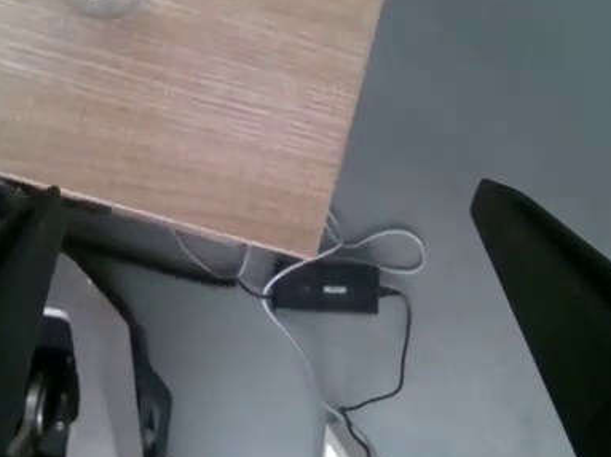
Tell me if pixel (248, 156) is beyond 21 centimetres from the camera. yes
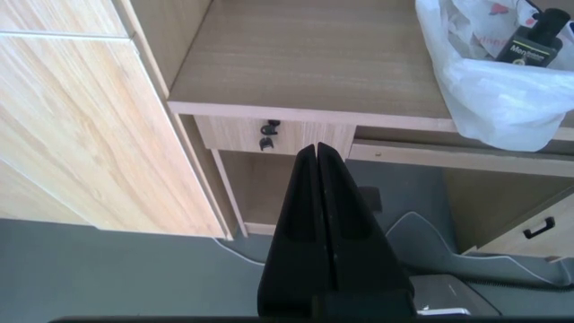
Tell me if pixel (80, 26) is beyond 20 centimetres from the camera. yes
